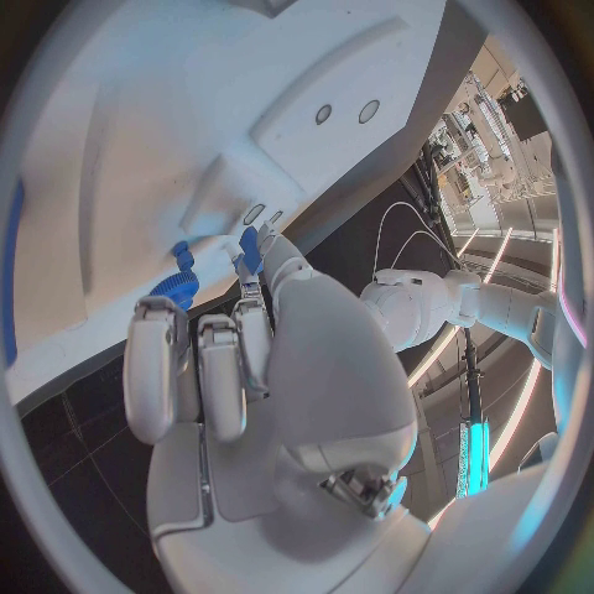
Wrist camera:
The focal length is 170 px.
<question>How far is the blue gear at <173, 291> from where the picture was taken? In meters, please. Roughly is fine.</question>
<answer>0.14 meters</answer>
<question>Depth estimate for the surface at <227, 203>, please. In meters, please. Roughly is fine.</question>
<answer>0.10 meters</answer>
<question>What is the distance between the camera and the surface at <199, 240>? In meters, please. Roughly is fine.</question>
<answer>0.13 meters</answer>
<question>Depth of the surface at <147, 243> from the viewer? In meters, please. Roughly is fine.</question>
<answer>0.08 meters</answer>
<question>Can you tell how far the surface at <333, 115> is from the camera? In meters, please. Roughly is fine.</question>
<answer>0.08 meters</answer>
